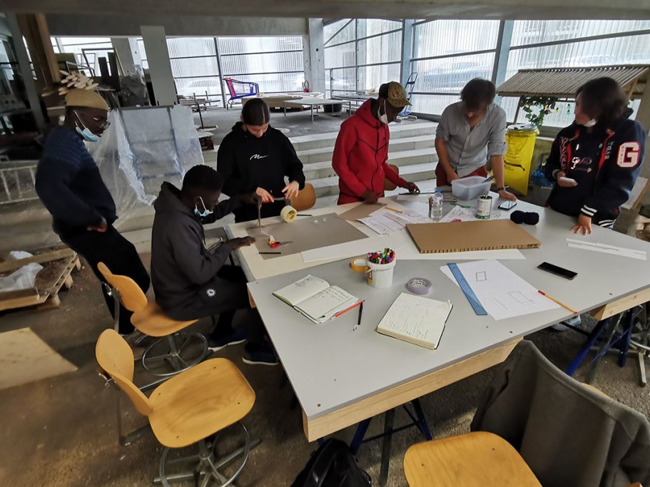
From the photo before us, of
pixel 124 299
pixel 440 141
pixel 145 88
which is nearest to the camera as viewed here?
pixel 124 299

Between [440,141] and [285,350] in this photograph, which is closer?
[285,350]

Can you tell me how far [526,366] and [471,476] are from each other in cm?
38

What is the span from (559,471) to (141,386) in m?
2.05

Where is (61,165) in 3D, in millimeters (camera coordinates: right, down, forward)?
(-1402, -413, 1875)

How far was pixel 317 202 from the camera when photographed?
4.82 m

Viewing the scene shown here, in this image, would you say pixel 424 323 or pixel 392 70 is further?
pixel 392 70

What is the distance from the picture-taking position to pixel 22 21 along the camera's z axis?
18.2ft

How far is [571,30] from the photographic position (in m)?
4.87

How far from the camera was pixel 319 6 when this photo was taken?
213 centimetres

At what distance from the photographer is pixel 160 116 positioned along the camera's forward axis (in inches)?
160

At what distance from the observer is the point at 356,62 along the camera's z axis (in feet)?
35.5

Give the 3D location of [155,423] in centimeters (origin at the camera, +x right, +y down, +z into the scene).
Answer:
(-63, 67, 132)

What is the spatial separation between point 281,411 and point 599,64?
18.3 ft

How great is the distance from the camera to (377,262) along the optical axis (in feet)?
4.72

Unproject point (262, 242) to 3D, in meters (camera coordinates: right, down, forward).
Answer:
(-0.34, 0.00, 1.91)

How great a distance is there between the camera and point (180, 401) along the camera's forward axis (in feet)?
4.61

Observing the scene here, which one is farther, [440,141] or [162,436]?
[440,141]

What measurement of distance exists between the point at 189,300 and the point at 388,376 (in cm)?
118

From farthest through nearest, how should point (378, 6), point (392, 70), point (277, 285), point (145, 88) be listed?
point (392, 70) > point (145, 88) > point (378, 6) > point (277, 285)

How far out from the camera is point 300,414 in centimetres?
185

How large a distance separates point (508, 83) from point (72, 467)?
19.0 ft

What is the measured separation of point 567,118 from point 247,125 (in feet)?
15.3
